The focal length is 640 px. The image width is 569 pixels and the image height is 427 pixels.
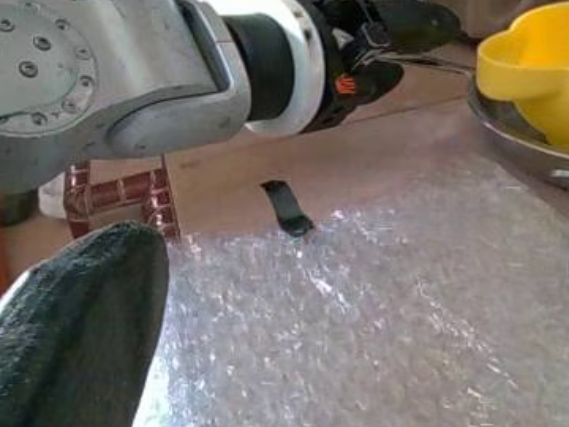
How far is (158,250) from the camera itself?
10.0 cm

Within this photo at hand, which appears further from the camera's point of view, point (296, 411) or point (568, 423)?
point (296, 411)

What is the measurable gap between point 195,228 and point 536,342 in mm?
177

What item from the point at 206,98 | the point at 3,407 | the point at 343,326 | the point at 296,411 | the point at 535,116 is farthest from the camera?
the point at 535,116

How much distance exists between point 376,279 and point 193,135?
93 millimetres

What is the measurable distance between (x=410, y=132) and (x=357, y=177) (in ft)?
0.192

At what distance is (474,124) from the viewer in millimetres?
363

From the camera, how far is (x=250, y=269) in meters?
0.259

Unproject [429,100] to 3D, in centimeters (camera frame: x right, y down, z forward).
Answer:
(9.3, -7.3, 40.4)

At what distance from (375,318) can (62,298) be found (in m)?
0.159

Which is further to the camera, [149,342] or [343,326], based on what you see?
[343,326]

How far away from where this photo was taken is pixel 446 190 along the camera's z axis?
0.944 ft

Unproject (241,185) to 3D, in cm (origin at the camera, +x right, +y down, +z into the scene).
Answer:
(-2.3, -1.5, 34.6)

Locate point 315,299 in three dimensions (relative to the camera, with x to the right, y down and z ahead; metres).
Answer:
(0.011, 0.032, 0.236)

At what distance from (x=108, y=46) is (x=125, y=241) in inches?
6.35

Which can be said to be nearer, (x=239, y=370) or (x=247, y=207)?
(x=239, y=370)

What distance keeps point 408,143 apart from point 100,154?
0.593ft

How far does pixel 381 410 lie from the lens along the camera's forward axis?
186 millimetres

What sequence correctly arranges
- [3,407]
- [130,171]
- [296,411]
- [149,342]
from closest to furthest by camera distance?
[3,407], [149,342], [296,411], [130,171]

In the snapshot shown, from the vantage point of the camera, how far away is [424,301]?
222 mm

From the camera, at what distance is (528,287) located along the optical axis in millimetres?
217

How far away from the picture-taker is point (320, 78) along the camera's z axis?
0.905 feet

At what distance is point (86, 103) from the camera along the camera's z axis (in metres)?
0.220
